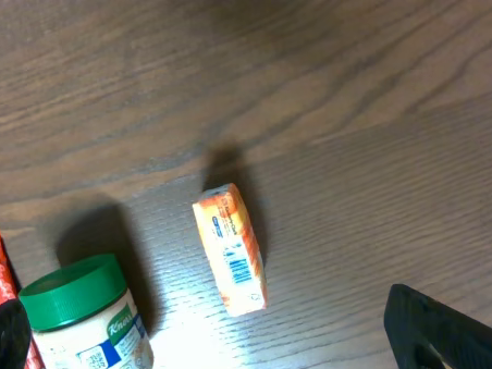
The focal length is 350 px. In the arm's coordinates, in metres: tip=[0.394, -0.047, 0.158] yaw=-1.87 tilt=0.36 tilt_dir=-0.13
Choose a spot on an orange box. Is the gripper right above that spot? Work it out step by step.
Orange box: at (224, 224)
Spot straight below the gripper: (210, 239)
Error right in the picture ≈ 0.007 m
Error up in the picture ≈ 0.010 m
Picture right, in the arm's axes = (cos(yaw), sin(yaw)) = (cos(-1.87), sin(-1.87)) = (-0.295, -0.956)
Picture up, in the arm's axes = (-sin(yaw), cos(yaw)) = (0.956, -0.295)
Move = error right * picture right + error up * picture up = 0.007 * (-0.295, -0.956) + 0.010 * (0.956, -0.295) = (0.007, -0.010) m
New position = tip + move = (0.394, -0.047) + (0.007, -0.010) = (0.401, -0.057) m
Distance to move = sqrt(0.007^2 + (-0.010)^2) = 0.012 m
Lined up (within 0.02 m)? 0.012 < 0.02, so yes
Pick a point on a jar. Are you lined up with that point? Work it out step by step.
Jar: at (90, 336)
Spot straight below the gripper: (210, 239)
Error right in the picture ≈ -0.071 m
Error up in the picture ≈ -0.058 m
Picture right, in the arm's axes = (cos(yaw), sin(yaw)) = (cos(-1.87), sin(-1.87)) = (-0.295, -0.956)
Picture up, in the arm's axes = (-sin(yaw), cos(yaw)) = (0.956, -0.295)
Move = error right * picture right + error up * picture up = -0.071 * (-0.295, -0.956) + (-0.058) * (0.956, -0.295) = (-0.035, 0.085) m
New position = tip + move = (0.394, -0.047) + (-0.035, 0.085) = (0.359, 0.038) m
Distance to move = sqrt((-0.035)^2 + 0.085^2) = 0.092 m
Lined up (within 0.02 m)? 0.092 >= 0.02, so no
